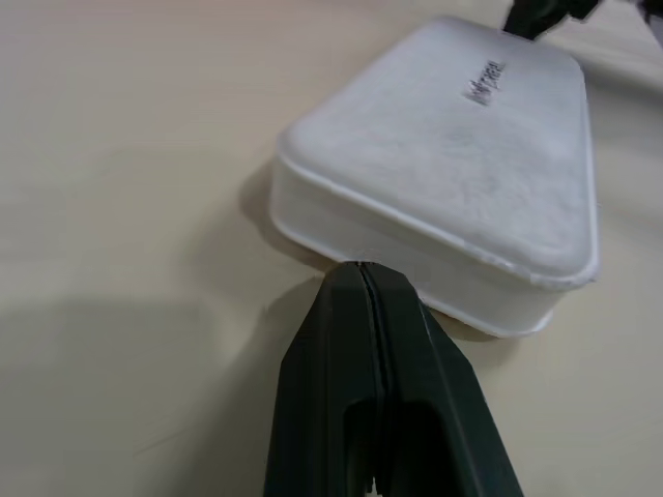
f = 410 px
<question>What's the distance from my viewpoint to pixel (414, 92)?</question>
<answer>Approximately 5.1 inches.</answer>
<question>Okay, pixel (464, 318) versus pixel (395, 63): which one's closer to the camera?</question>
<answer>Pixel (464, 318).</answer>
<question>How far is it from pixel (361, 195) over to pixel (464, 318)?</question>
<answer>Approximately 1.5 inches.</answer>
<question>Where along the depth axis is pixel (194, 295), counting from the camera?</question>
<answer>Approximately 3.8 inches.</answer>
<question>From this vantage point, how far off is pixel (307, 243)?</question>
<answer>Approximately 4.2 inches.</answer>
